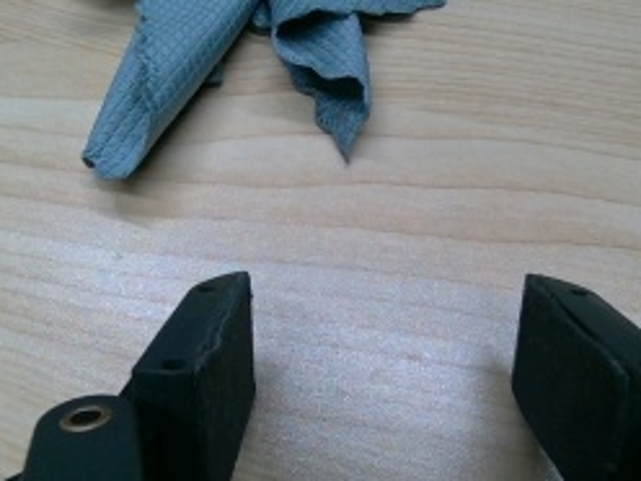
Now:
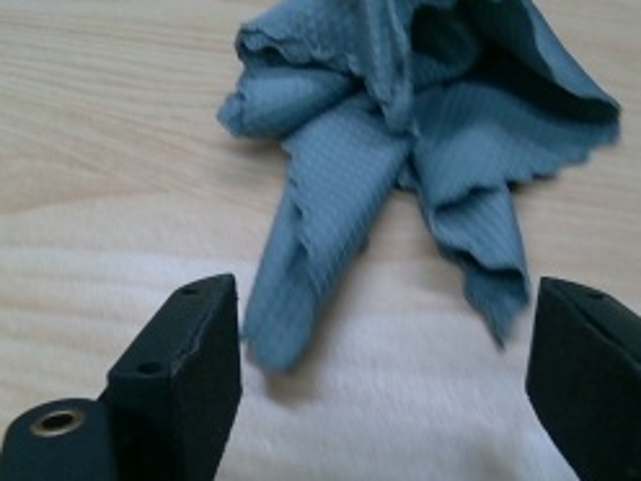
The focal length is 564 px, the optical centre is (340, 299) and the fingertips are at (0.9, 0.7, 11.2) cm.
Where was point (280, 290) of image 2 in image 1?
[124, 113]
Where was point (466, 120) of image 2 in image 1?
out of view
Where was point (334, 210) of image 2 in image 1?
[180, 35]
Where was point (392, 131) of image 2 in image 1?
out of view
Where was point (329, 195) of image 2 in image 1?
[176, 23]
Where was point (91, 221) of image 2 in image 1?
out of view
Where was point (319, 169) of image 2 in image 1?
[169, 5]
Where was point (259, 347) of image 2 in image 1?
[101, 164]
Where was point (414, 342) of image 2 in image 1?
[263, 161]
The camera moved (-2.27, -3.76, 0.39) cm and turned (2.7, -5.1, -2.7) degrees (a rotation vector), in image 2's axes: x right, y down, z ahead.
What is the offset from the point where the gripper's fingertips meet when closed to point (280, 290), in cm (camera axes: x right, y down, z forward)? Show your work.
Match in image 1: (124, 113)
Lens distortion: small
Without the rotation = (124, 113) rotated by (-2.7, 5.1, 2.7) degrees = (190, 139)
Shift in y = 139 - 290 = -151 px
Pixels from centre = 139 - 299 = -160 px
Depth = (focal length * move down - pixels from centre * move ahead) / shift = (564 * (-3.76) - (-160) * 0.39) / (-151) = (-2120.64 - (-62.4)) / (-151) = -2058.24 / (-151) = 13.6 cm
Right of the camera = (x - centre x) * depth / focal length = (280 - 340) * 13.6 / 564 = -1.4 cm
Down from the camera = (y - centre y) * depth / focal length = (290 - 299) * 13.6 / 564 = -0.2 cm
Offset = (right, down, depth) - fingertips = (-1.4, -0.2, 13.6) - (0.9, 0.7, 11.2) = (-2.3, -0.9, 2.4) cm
Between the fingers? no
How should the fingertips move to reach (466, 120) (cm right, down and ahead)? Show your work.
Match in image 1: out of view, so can't triangulate
Depth by eye ≈ 16.3 cm
Right of the camera = (x - centre x) * depth / focal length = (466 - 340) * 16.3 / 564 = 3.6 cm
Down from the camera = (y - centre y) * depth / focal length = (120 - 299) * 16.3 / 564 = -5.2 cm
Offset = (right, down, depth) - fingertips = (3.6, -5.2, 16.3) - (0.9, 0.7, 11.2) = (2.7, -5.9, 5.1) cm
Between the fingers? no
